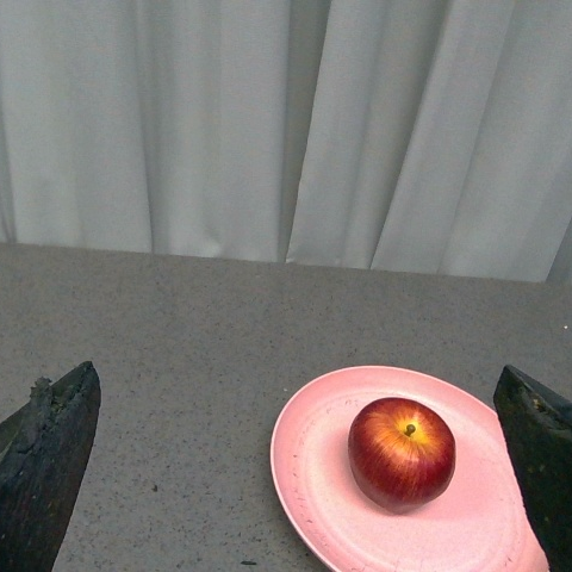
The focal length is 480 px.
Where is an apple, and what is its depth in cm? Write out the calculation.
Pixel: (402, 447)
Edge pixels: (362, 491), (438, 415)
Size in the image = √((438 − 362)² + (491 − 415)²) = 107 px
Actual size ≈ 8.3 cm
Depth = focal length × actual size / size in the image = 480 × 8.3 / 107 = 37.2 cm
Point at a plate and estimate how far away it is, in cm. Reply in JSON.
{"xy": [473, 529], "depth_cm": 36.8}
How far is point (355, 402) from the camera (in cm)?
47.0
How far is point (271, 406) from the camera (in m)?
0.472
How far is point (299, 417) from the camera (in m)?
0.439
